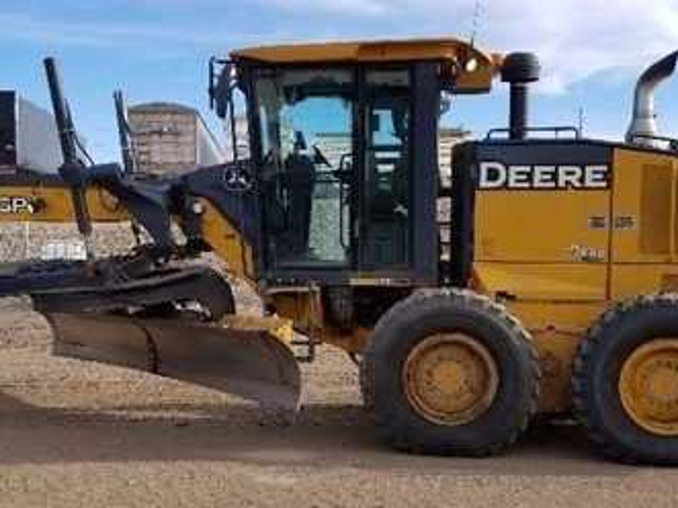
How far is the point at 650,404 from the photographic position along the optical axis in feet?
23.9

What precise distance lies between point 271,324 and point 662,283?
2.65 m

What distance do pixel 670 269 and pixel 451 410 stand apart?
181 cm

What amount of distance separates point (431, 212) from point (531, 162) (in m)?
0.75

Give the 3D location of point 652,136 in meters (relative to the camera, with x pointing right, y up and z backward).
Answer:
(2.17, 0.81, -8.04)

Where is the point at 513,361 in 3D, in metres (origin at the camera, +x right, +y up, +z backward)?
(1.09, -0.68, -7.23)

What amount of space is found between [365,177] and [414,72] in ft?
2.52

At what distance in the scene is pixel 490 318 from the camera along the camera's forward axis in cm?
726

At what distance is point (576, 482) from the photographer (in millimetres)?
6648

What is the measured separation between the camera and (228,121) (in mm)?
7961

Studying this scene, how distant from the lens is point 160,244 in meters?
8.23

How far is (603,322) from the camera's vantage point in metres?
7.30

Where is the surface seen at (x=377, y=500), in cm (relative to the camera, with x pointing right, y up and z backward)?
(21, -131, -607)

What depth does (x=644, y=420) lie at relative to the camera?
7.28 meters

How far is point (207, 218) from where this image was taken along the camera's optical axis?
26.9 ft

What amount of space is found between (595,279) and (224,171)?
105 inches

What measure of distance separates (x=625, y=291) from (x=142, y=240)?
347 centimetres

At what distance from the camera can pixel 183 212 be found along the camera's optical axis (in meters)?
8.21
